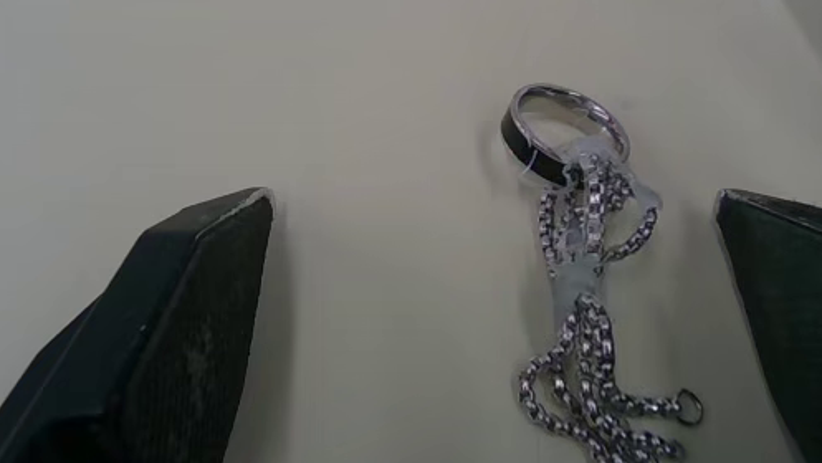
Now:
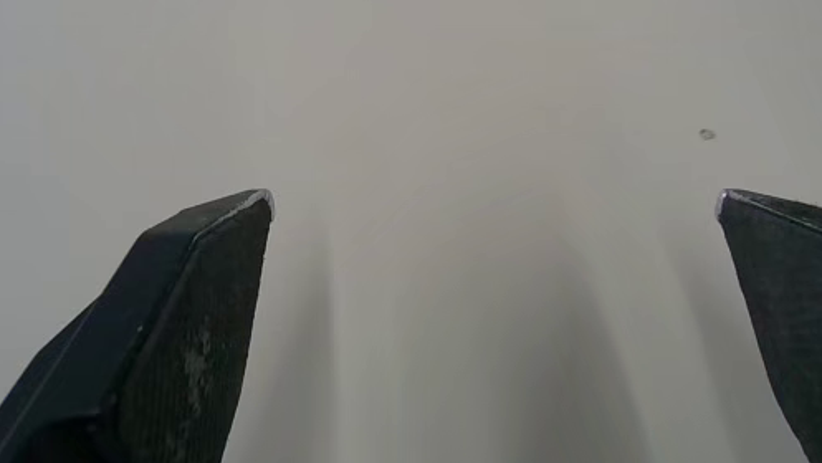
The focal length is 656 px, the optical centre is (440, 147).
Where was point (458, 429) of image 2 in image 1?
out of view
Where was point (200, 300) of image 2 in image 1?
on the gripper
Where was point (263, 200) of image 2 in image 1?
on the gripper
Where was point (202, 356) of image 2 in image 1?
on the gripper
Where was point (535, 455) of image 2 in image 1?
out of view
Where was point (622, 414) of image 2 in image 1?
out of view
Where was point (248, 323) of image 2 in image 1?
on the gripper
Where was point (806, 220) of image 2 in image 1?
on the gripper
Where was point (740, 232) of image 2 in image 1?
on the gripper
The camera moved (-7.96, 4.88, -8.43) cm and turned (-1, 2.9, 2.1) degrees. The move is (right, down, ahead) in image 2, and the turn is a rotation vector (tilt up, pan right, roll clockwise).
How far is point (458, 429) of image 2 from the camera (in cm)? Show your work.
Same point in image 1: out of view, so can't triangulate
Depth ≈ 11.3 cm
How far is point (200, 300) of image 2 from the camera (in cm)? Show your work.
Same point in image 1: it moves with the camera, so can't triangulate
Depth ≈ 7.2 cm
